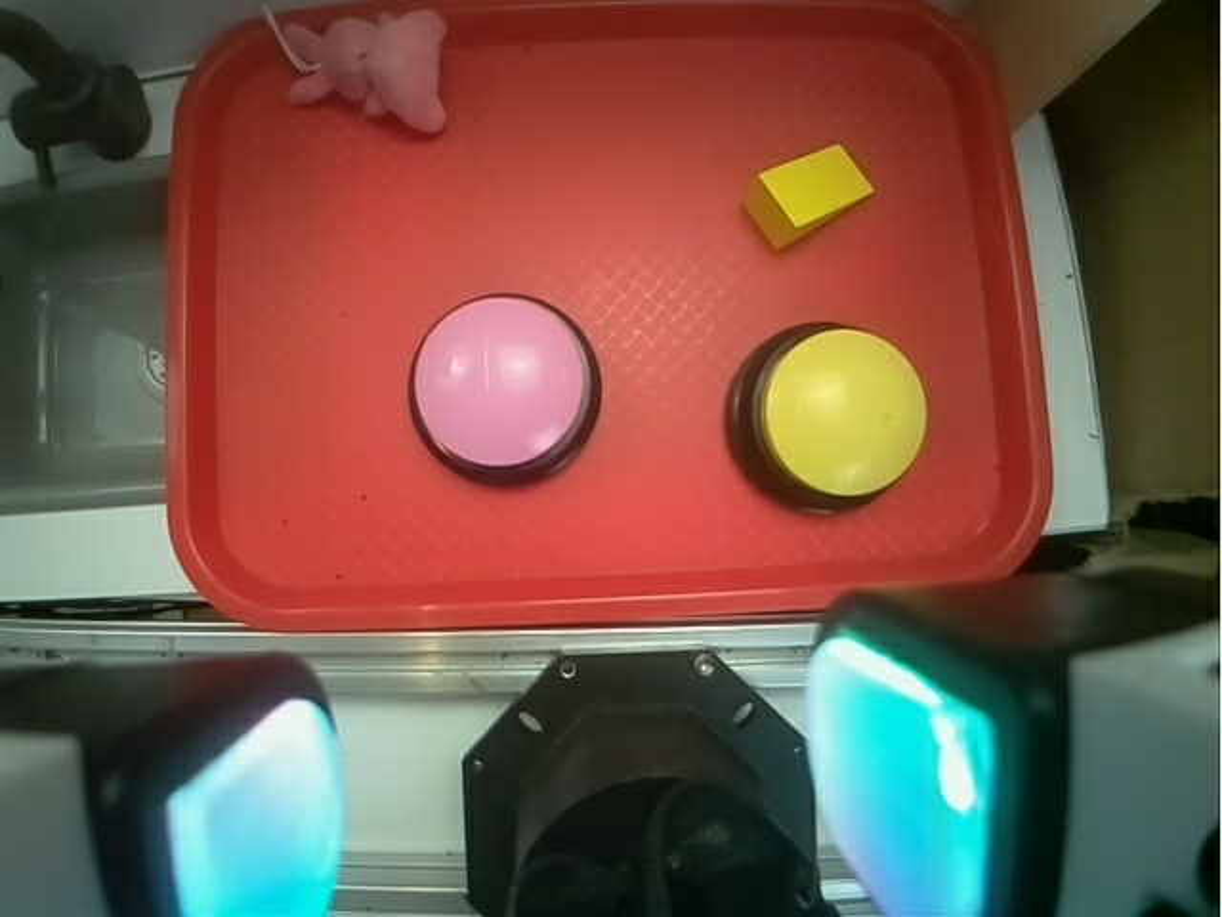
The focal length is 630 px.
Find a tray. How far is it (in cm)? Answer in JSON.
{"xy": [611, 575], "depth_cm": 31.3}
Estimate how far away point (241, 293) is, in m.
0.319
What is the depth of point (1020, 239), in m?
0.297
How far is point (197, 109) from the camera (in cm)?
31.2
